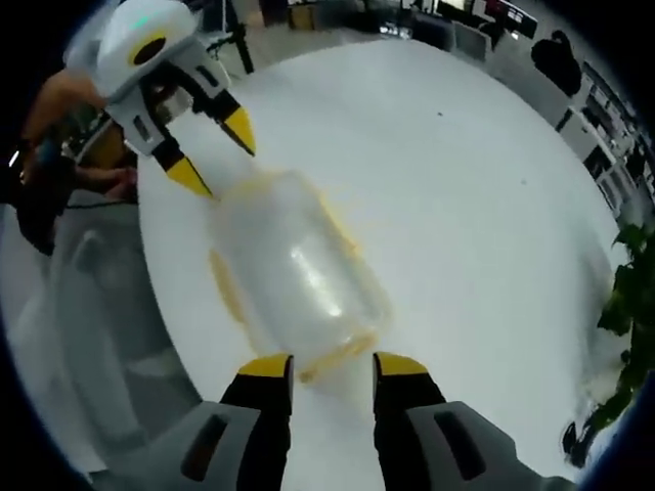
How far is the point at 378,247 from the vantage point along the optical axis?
0.24 metres

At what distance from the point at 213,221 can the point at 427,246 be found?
27.7 cm

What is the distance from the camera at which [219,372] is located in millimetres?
195

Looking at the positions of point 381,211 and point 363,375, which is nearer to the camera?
point 363,375

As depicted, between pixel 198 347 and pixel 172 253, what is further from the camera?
pixel 172 253

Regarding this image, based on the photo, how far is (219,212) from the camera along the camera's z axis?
0.875 feet

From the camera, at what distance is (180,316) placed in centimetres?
21.9

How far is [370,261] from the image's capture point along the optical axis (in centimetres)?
23.4

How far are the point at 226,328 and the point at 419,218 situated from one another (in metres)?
0.26

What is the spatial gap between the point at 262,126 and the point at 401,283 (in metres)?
0.34

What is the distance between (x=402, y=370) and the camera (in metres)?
0.08

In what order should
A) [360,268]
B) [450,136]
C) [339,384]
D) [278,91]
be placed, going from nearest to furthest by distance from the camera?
[339,384]
[360,268]
[450,136]
[278,91]

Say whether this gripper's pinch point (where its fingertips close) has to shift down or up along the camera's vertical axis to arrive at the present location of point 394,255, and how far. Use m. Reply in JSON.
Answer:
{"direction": "up", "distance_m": 0.051}

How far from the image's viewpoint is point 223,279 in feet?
0.77

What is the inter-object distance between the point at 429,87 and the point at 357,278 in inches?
19.66

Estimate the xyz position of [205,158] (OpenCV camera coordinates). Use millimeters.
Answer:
(-225, -167, 311)

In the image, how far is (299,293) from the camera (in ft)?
0.74

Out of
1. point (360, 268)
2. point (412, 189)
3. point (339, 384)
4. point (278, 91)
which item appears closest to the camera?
point (339, 384)

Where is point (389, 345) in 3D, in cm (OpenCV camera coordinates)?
(5.9, 9.6, 20.2)

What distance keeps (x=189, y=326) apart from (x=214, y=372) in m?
0.07

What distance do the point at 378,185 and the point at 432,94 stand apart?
1.103 ft

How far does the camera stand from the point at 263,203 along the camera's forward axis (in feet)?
0.88

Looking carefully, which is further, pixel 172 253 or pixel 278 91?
pixel 278 91

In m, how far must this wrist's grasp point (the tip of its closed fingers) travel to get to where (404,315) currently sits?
0.11

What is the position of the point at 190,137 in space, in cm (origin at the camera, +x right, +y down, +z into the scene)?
(-30.2, -24.5, 34.4)

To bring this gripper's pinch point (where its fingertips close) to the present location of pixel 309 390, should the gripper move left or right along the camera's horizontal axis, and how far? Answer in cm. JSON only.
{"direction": "left", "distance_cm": 3.4}

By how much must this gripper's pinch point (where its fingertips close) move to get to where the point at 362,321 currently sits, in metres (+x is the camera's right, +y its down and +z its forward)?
(0.021, 0.017, 0.084)
